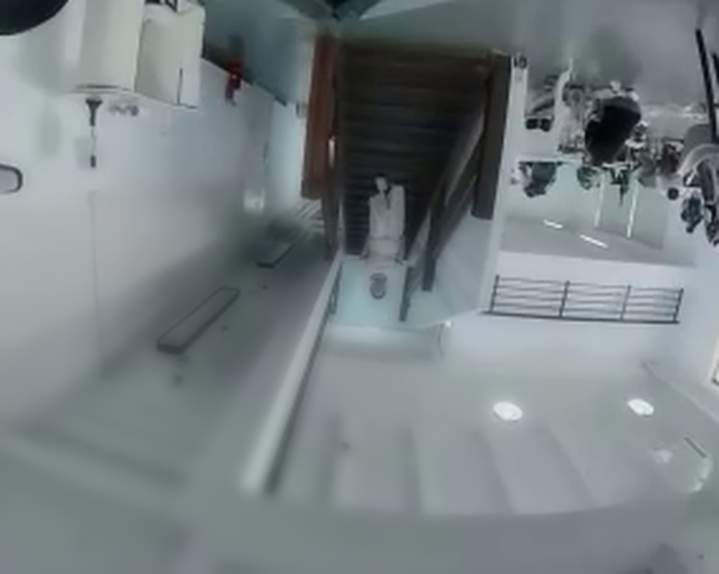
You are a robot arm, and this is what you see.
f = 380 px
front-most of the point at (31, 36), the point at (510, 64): the point at (31, 36)
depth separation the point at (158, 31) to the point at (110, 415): 36 cm
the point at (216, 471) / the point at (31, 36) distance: 231 cm
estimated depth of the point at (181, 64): 198 cm
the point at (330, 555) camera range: 146 cm
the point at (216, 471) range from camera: 166 cm
